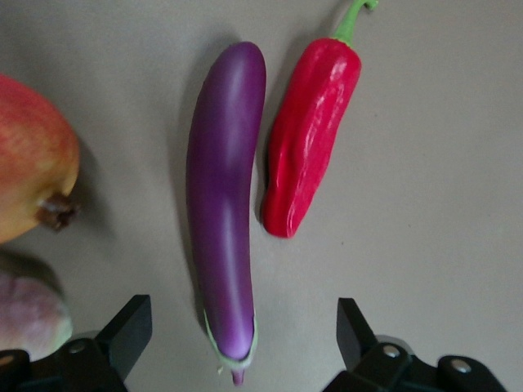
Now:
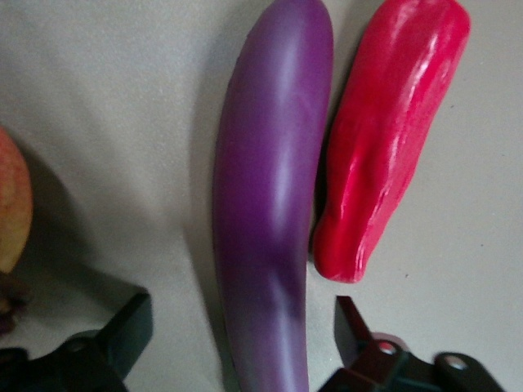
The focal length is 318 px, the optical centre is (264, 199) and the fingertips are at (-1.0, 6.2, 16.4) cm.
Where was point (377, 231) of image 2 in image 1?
[303, 201]
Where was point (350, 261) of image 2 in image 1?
[284, 221]
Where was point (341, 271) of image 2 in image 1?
[278, 229]
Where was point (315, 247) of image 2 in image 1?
[263, 211]
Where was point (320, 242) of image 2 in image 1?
[266, 207]
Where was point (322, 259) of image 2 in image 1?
[267, 220]
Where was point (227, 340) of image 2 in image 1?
[196, 266]
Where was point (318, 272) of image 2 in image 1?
[265, 230]
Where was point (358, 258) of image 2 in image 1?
[288, 218]
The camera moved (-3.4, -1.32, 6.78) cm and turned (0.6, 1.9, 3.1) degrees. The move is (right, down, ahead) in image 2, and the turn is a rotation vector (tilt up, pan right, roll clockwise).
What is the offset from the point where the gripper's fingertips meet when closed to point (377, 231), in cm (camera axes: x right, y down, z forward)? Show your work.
Match in image 1: (303, 201)
Lens distortion: small
With the camera's turn undone = (303, 201) rotated by (-0.6, -1.9, -3.1) degrees = (292, 202)
Parallax in x = 292 - 377 = -85 px
Pixels from centre = 292 - 264 = 28 px
Depth = (focal length * move right - pixels from centre * move ahead) / parallax = (318 * (-3.4) - 28 * 6.78) / (-85) = (-1081.2 - 189.84) / (-85) = -1271.04 / (-85) = 15.0 cm
Right of the camera = (x - centre x) * depth / focal length = (377 - 264) * 15.0 / 318 = 5.3 cm
Down from the camera = (y - centre y) * depth / focal length = (231 - 199) * 15.0 / 318 = 1.5 cm
Offset = (right, down, depth) - fingertips = (5.3, 1.5, 15.0) - (-1.0, 6.2, 16.4) = (6.3, -4.7, -1.4) cm
If I closed now, would that point be between the fingertips? no
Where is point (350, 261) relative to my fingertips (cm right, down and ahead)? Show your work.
Match in image 1: (284, 221)
Lens distortion: small
With the camera's turn undone = (284, 221) rotated by (-0.6, -1.9, -3.1) degrees = (275, 223)
Parallax in x = 275 - 350 = -75 px
Pixels from centre = 275 - 264 = 11 px
Depth = (focal length * move right - pixels from centre * move ahead) / parallax = (318 * (-3.4) - 11 * 6.78) / (-75) = (-1081.2 - 74.58) / (-75) = -1155.78 / (-75) = 15.4 cm
Right of the camera = (x - centre x) * depth / focal length = (350 - 264) * 15.4 / 318 = 4.2 cm
Down from the camera = (y - centre y) * depth / focal length = (261 - 199) * 15.4 / 318 = 3.0 cm
Offset = (right, down, depth) - fingertips = (4.2, 3.0, 15.4) - (-1.0, 6.2, 16.4) = (5.2, -3.2, -1.0) cm
If I closed now, would that point be between the fingertips? no
